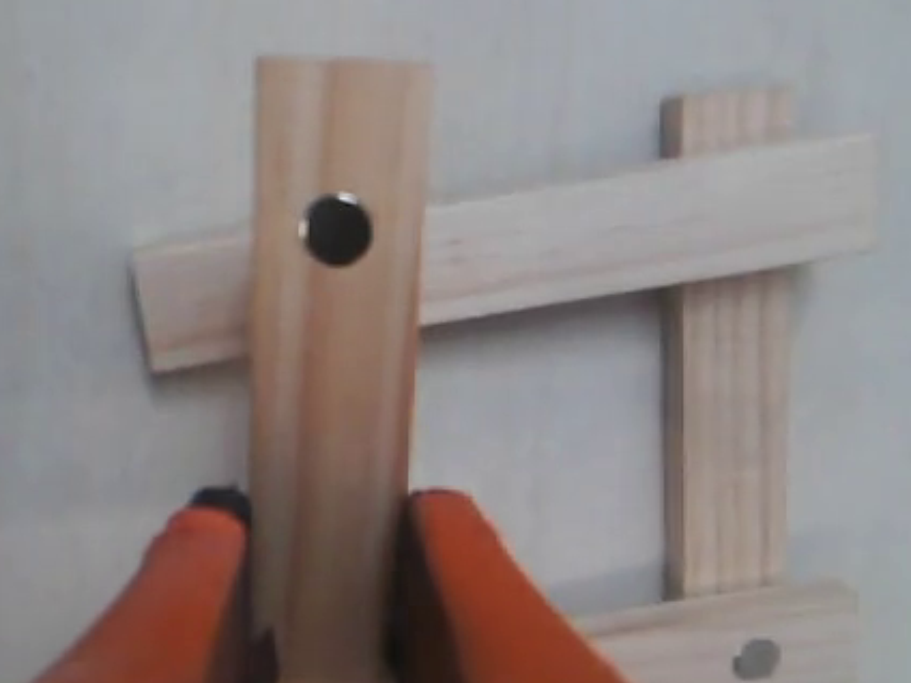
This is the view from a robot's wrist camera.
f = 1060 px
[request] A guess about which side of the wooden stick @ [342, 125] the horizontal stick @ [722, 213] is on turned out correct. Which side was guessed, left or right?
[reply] right
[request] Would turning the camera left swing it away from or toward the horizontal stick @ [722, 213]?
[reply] away from
